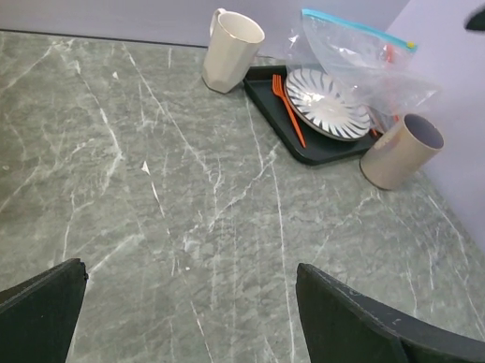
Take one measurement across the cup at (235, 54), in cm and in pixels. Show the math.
Real size ~ 7.5 cm
Edges: (208, 46), (251, 59)
Apparent size = sqrt((251 - 208)**2 + (59 - 46)**2) = 45 px
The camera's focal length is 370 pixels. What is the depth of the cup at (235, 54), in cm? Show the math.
Distance from the camera = focal length * real size / apparent size = 370 * 7.5 / 45 = 61.7 cm
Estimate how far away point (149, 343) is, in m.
0.398
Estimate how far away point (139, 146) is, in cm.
54.2
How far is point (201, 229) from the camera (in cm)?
50.1
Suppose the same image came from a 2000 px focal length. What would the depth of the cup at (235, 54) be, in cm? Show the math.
Distance from the camera = focal length * real size / apparent size = 2000 * 7.5 / 45 = 333.3 cm
